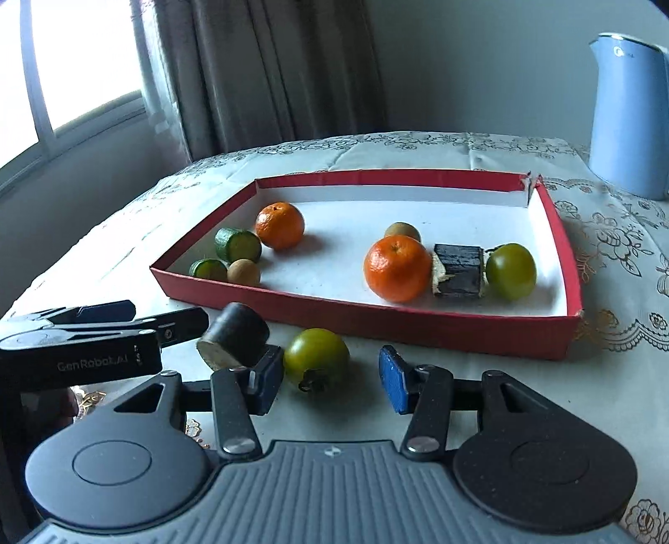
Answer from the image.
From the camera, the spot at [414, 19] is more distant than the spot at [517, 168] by 50.4 cm.
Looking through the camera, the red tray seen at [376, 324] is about 16.7 cm away.
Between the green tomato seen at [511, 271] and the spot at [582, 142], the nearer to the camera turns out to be the green tomato seen at [511, 271].
